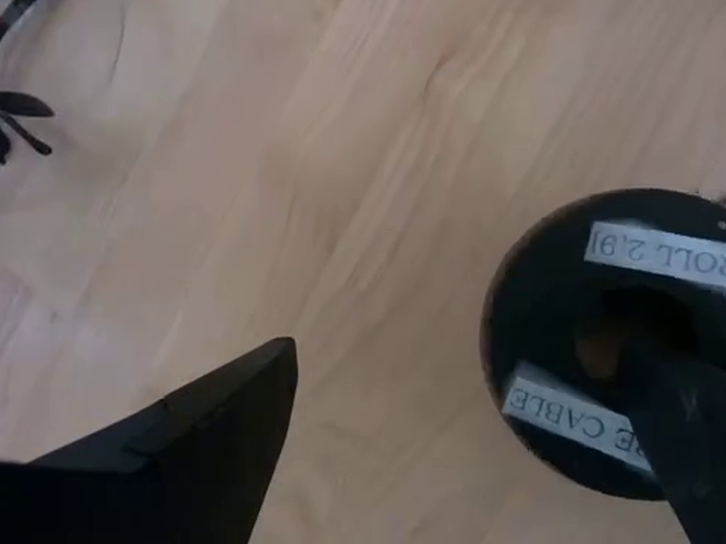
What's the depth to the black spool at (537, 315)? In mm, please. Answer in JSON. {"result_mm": 123}
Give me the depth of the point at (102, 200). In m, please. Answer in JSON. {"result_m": 0.201}
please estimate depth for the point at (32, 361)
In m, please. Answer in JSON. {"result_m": 0.208}
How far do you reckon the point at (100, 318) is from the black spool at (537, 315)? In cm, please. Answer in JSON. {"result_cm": 16.3}
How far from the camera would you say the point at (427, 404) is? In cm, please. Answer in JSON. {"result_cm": 14.9}
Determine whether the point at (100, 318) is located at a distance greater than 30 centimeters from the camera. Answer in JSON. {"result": false}
